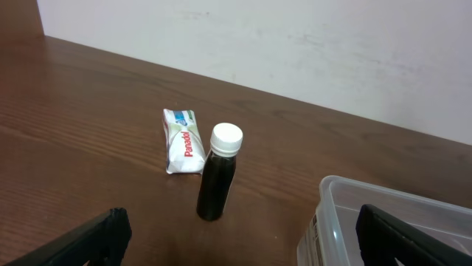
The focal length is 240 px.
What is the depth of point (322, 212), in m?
0.184
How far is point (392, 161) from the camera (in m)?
0.468
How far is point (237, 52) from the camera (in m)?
0.558
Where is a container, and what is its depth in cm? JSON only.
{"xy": [328, 246], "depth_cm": 16.0}
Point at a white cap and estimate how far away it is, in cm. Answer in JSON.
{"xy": [226, 135], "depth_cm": 22.2}
